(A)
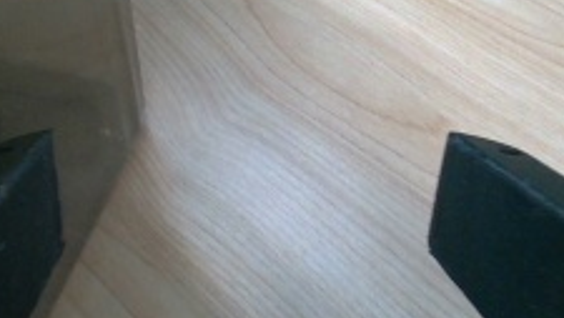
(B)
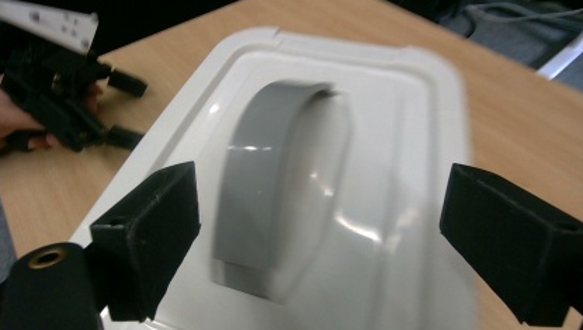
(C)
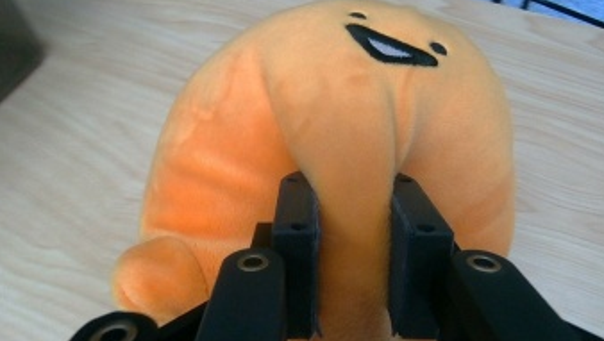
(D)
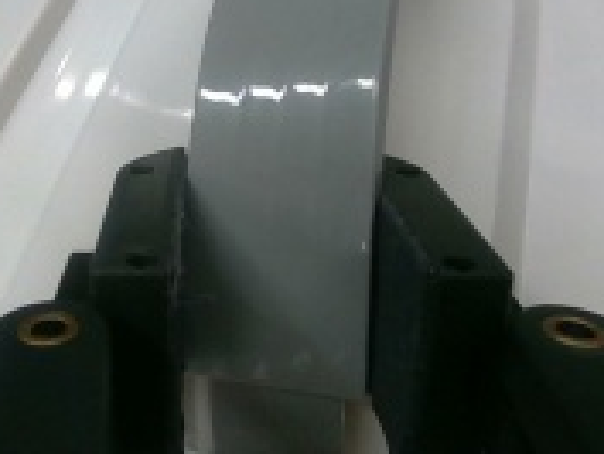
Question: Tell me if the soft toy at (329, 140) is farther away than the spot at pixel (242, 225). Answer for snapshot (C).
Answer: No.

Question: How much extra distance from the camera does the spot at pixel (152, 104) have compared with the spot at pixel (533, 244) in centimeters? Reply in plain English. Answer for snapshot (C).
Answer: Roughly 7.5 cm farther from the camera.

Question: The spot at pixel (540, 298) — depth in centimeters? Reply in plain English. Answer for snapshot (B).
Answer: The depth is 6.5 cm.

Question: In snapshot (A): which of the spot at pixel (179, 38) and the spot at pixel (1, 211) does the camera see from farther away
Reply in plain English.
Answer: The spot at pixel (179, 38).

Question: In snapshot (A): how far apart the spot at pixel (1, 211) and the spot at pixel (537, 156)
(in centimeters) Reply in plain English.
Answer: My estimate is 15.0 cm.

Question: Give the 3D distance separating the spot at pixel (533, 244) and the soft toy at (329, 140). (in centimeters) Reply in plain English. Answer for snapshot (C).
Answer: It's about 18.2 cm.

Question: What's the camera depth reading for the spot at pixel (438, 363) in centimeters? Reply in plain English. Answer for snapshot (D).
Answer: Around 8.0 cm.

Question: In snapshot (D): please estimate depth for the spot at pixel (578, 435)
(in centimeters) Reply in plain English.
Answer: About 6.2 cm from the camera.

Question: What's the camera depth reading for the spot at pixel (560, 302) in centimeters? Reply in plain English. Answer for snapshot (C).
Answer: I'd say 20.2 cm.

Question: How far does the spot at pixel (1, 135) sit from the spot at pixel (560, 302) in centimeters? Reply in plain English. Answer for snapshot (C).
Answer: They're about 38.3 cm apart.

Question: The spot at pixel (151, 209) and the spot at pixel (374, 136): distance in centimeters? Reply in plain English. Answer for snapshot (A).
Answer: roughly 7.1 cm

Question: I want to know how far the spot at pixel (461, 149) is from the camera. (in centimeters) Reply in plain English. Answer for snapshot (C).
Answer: That's 13.1 cm.

